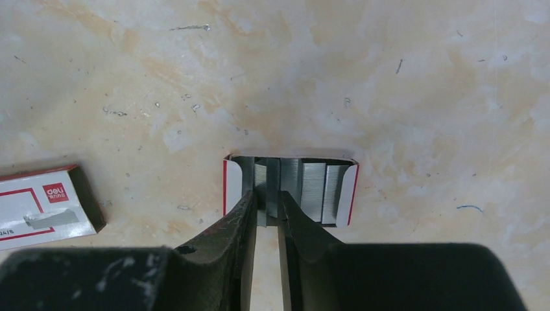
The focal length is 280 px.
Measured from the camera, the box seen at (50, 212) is 144 mm away.
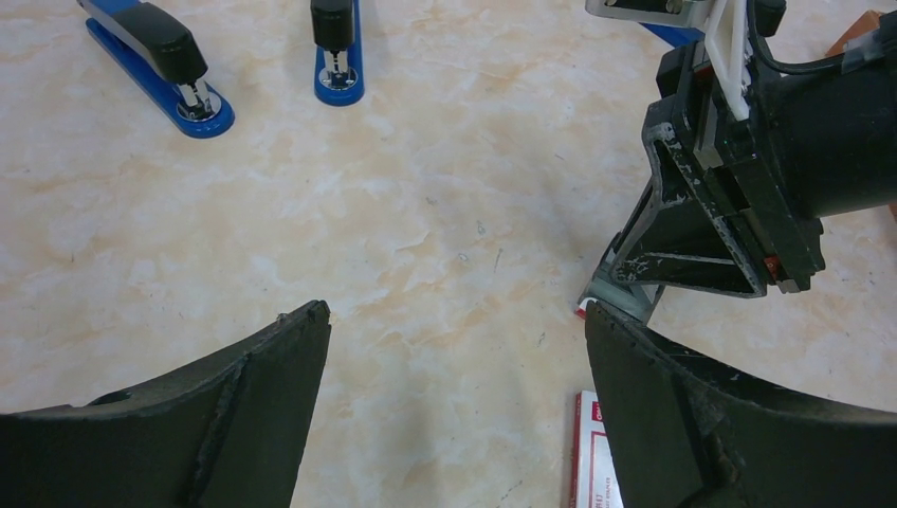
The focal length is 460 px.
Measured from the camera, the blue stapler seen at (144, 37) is 268 mm away.
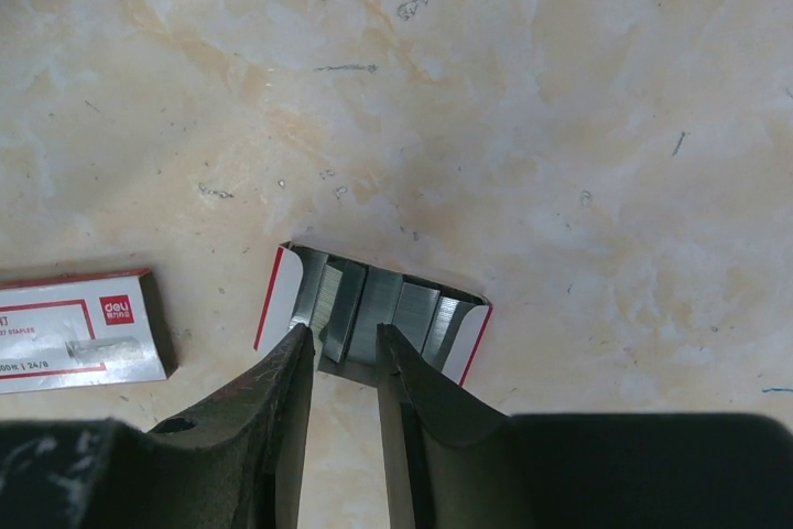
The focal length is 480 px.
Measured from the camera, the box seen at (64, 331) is 159 mm away.
